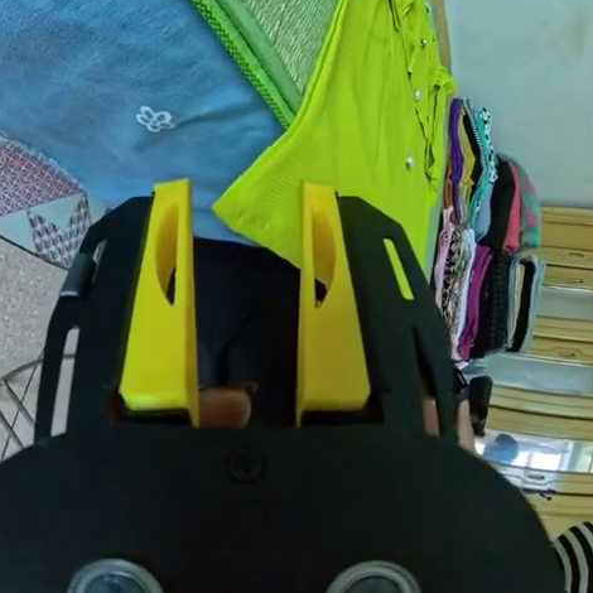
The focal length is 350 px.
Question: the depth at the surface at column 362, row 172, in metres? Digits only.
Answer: 0.364

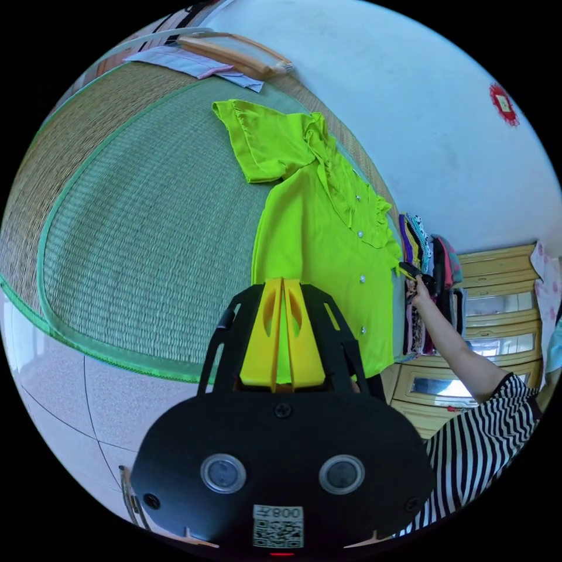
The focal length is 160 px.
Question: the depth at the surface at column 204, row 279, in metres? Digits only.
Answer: 0.176

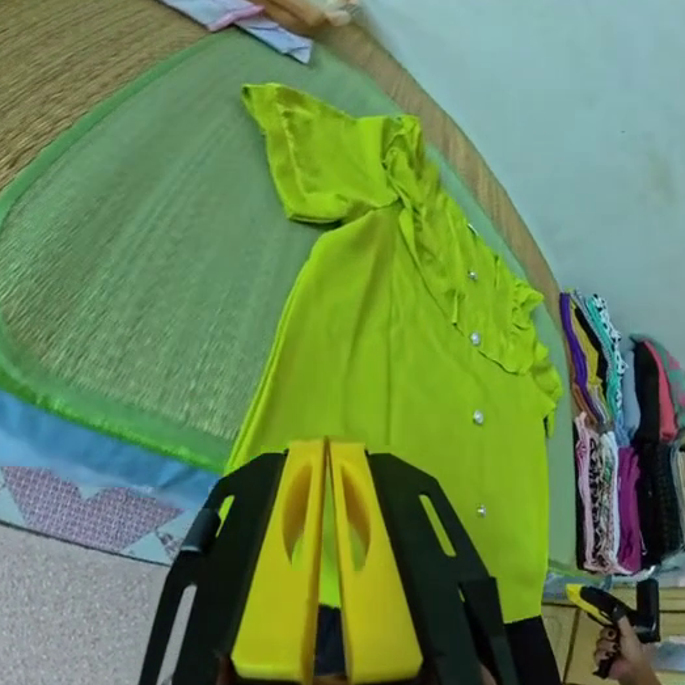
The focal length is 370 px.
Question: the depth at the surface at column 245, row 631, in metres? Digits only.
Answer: 0.052

